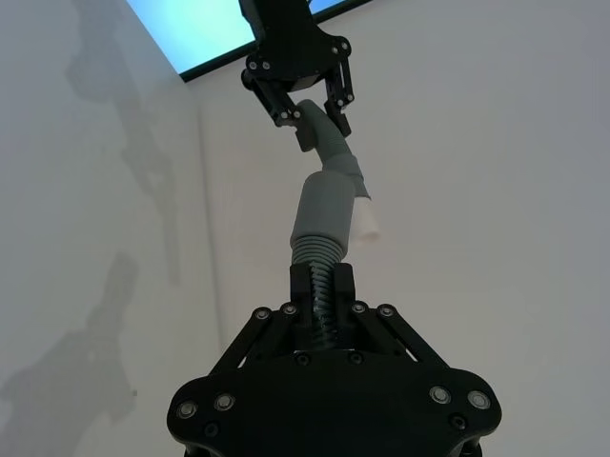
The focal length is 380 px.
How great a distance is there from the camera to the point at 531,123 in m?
0.54

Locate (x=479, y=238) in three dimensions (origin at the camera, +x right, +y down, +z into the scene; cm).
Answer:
(23.1, 1.4, 49.8)

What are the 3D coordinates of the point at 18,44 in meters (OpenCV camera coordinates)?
(-0.247, -0.158, 0.319)

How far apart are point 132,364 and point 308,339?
0.721 ft

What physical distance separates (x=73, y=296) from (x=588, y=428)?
0.51 m

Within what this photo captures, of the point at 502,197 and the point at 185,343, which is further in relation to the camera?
the point at 502,197

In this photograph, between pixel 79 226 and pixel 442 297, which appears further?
pixel 442 297

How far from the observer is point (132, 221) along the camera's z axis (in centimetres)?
36.7

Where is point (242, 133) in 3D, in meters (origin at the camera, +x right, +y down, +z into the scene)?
(-0.110, -0.163, 0.643)

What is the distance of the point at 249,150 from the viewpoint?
0.63m

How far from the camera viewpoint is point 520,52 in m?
0.59

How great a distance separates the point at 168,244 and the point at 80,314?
14.2 centimetres

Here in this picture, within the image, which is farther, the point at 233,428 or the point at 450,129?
the point at 450,129

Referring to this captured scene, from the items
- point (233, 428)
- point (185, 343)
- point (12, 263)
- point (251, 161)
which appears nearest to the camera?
point (233, 428)

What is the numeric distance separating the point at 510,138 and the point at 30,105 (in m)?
0.57

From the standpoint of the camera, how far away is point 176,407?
4.08 inches

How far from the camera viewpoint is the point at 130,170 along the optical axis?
0.39 m

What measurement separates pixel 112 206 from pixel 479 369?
0.43 meters

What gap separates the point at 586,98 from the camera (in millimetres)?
528

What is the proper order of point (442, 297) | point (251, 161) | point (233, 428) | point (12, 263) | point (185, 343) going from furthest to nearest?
point (251, 161)
point (442, 297)
point (185, 343)
point (12, 263)
point (233, 428)

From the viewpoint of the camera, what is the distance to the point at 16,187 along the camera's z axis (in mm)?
270

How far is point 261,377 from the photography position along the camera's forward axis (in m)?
0.11

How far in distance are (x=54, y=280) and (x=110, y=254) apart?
58mm
